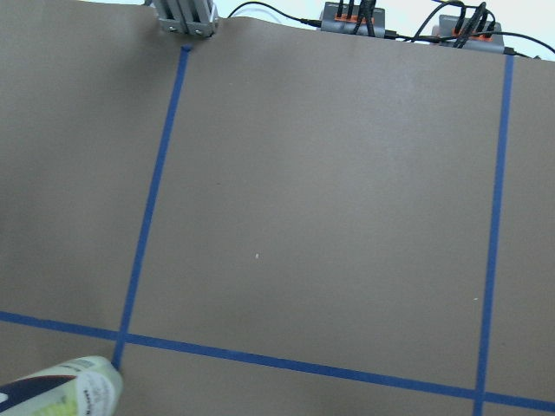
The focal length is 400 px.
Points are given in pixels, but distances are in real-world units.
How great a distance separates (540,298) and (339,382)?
0.823 feet

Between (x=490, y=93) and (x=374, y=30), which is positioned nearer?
(x=490, y=93)

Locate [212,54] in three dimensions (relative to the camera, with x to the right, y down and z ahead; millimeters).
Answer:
(-82, -191, 500)

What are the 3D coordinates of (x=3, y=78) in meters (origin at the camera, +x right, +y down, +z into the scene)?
(-0.339, -0.159, 0.493)

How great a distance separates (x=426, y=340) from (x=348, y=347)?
0.291 ft

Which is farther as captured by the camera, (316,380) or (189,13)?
(189,13)

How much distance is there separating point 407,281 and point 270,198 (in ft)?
0.60

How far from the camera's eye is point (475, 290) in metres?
0.46

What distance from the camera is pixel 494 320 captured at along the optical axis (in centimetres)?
45.4

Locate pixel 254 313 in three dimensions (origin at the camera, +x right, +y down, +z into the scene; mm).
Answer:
(-26, 121, 452)

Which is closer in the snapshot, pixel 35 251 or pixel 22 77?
pixel 35 251

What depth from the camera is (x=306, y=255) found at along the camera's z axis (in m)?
0.46

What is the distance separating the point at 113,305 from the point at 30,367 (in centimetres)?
11.0

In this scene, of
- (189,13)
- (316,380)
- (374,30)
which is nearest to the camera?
(316,380)

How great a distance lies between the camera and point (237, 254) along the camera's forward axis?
462 millimetres

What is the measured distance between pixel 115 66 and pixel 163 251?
0.786 feet

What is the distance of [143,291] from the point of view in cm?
45.4

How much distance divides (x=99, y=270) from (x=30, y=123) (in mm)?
201

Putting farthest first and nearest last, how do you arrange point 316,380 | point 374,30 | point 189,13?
1. point 374,30
2. point 189,13
3. point 316,380

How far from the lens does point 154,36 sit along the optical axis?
0.50 m

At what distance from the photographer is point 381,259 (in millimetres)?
463

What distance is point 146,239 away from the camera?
46.4 centimetres

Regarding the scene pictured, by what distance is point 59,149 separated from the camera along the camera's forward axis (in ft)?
1.57
